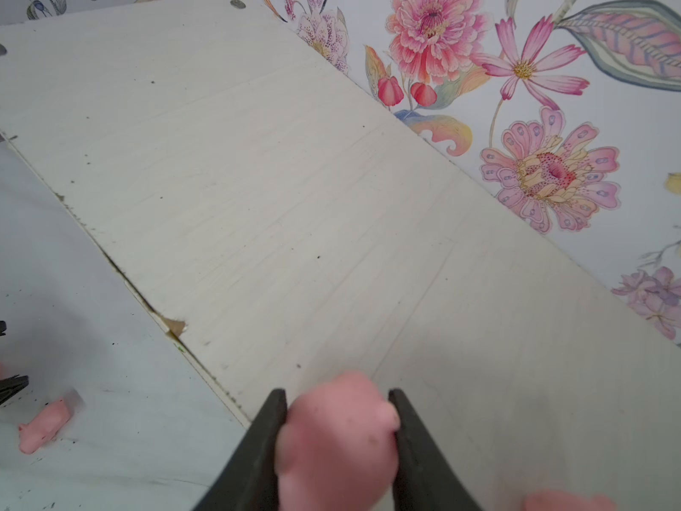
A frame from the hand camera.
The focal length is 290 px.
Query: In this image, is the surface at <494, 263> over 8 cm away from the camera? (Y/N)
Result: Y
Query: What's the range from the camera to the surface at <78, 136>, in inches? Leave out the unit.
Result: 5.3
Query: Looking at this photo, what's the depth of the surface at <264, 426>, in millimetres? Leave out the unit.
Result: 77
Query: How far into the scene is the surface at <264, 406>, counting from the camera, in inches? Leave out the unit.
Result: 3.4
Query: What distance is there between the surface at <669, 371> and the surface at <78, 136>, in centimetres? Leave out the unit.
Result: 34.7
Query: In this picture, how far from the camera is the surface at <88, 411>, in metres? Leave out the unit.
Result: 0.358
